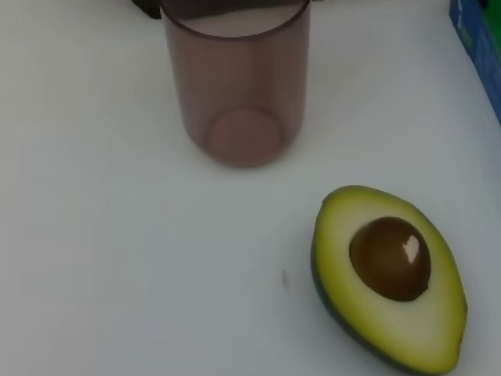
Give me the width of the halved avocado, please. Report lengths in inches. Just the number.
2.3

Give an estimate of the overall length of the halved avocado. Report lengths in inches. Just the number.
3.4

